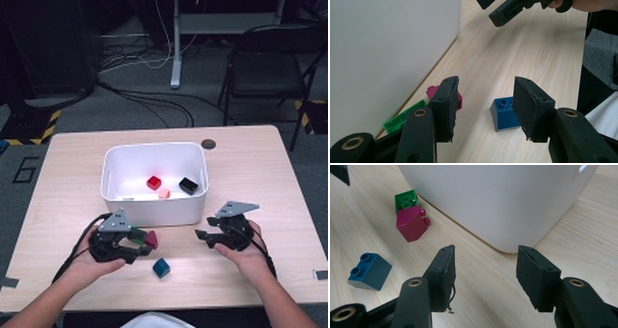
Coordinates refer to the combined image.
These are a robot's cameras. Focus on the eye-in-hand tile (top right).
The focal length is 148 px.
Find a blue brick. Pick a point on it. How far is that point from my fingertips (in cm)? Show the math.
Where the fingertips would meet: at (486, 91), depth ≈ 11.4 cm
Blue brick: at (503, 113), depth ≈ 16.5 cm
Forward = object depth − fingertip depth = 16.5 − 11.4 = 5.1 cm
Right of the fingertips ≈ 2.3 cm
Down from the fingertips ≈ 2.9 cm
Distance = √(forward² + right² + down²) = √(5.1² + 2.3² + 2.9²) = 6.3 cm
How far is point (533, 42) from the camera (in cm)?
26.8
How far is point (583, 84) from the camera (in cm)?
29.3
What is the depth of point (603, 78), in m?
1.035
